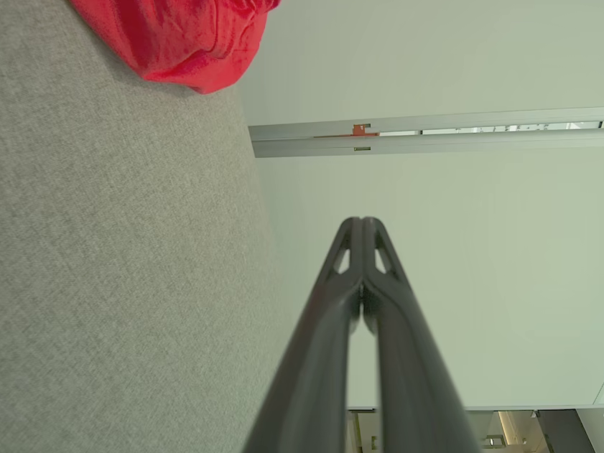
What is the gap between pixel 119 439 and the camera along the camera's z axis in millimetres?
212

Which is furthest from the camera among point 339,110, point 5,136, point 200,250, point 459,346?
point 459,346

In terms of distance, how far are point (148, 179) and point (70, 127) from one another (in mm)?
58

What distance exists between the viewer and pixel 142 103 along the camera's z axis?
0.753 ft

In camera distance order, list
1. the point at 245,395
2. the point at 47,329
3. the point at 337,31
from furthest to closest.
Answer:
the point at 337,31 > the point at 245,395 > the point at 47,329

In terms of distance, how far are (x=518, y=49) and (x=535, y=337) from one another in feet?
2.572

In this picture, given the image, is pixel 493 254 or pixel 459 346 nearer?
pixel 493 254

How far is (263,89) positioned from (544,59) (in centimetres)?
53.0

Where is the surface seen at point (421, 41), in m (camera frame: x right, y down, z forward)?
(0.215, -0.336, 0.594)

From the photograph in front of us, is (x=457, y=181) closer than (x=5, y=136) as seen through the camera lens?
No

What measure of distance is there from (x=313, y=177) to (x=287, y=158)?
0.231ft

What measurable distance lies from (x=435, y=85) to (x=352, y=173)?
246 millimetres

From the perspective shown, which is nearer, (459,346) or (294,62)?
(294,62)

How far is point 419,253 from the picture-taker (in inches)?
33.00

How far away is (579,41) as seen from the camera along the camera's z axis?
0.536 m

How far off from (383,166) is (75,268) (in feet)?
2.091

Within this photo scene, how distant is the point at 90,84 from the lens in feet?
0.627

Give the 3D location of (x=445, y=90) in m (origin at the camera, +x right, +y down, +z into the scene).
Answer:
(0.275, -0.261, 0.630)

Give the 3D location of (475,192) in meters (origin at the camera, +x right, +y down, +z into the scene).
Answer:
(0.382, -0.074, 0.728)

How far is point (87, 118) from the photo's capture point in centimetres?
19.0

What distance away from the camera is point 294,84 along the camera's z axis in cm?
67.9

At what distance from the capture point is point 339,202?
80.3 cm

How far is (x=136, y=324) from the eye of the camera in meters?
0.224
